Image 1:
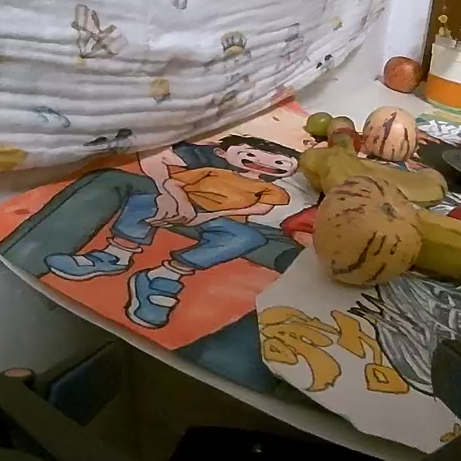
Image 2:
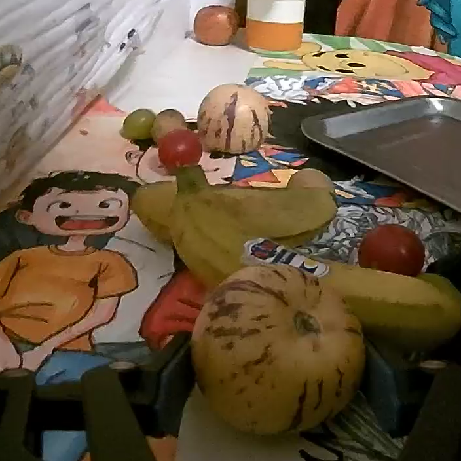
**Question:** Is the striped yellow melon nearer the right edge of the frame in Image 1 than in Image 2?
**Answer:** Yes

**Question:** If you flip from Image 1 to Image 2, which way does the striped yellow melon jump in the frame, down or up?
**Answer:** Up

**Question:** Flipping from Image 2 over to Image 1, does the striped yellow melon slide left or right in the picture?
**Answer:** Right

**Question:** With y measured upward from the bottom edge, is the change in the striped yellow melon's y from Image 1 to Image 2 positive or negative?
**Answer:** Positive

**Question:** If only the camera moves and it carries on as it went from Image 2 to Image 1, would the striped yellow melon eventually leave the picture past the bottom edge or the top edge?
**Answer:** The bottom edge

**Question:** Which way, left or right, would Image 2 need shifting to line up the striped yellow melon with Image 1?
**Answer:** Right

